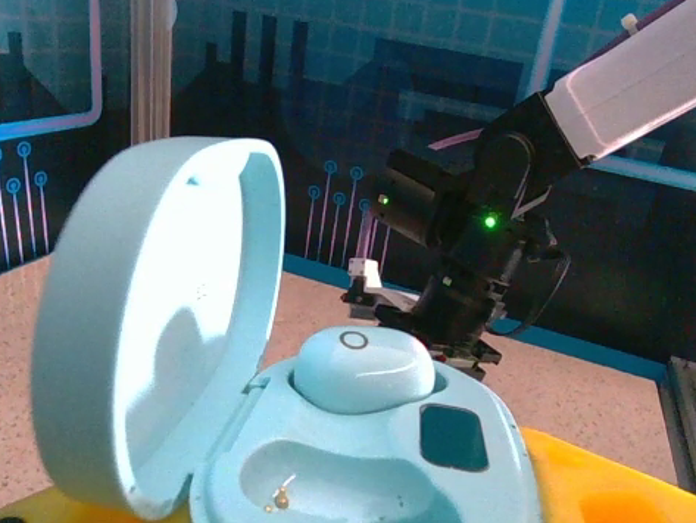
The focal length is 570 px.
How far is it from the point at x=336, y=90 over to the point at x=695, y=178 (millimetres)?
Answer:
About 418 millimetres.
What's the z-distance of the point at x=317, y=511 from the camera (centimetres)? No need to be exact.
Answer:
About 7 centimetres.
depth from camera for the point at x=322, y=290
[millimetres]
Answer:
About 705 millimetres.
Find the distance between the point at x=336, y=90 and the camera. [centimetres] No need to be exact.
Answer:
About 71 centimetres.
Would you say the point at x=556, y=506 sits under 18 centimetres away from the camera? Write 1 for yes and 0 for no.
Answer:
1
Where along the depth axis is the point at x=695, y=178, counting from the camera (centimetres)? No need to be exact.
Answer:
About 59 centimetres.
